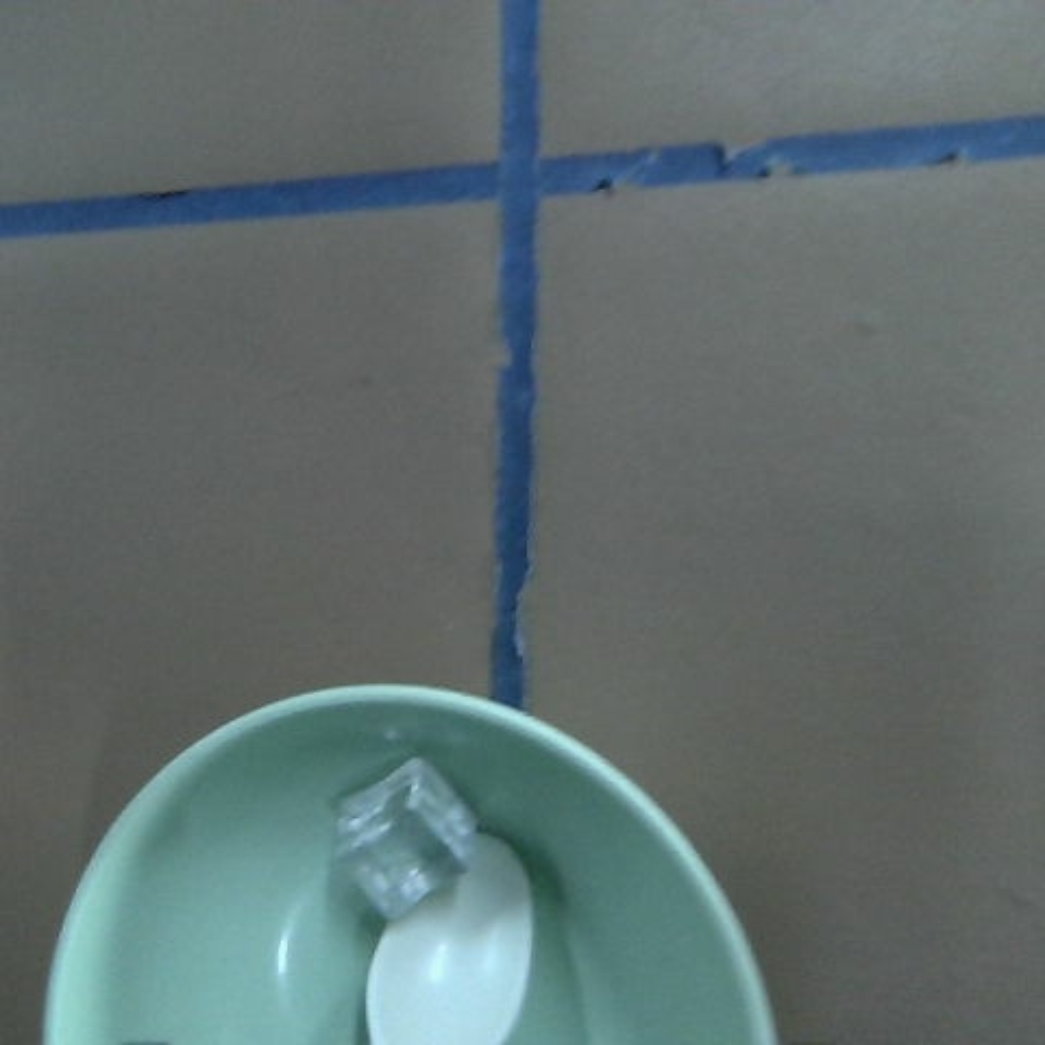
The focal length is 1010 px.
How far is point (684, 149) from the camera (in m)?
0.239
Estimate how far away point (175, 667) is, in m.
0.254
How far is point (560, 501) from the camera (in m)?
0.238
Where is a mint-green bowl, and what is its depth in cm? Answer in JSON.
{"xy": [216, 930], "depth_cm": 22.2}
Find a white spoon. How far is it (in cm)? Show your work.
Pixel: (449, 974)
Endpoints: (382, 939), (532, 939)
Size in pixels = 532 − 382 = 150 px
Real size ≈ 3.3 cm
Depth = focal length × real size ÷ size in pixels = 1010 × 3.3 ÷ 150 = 22.2 cm
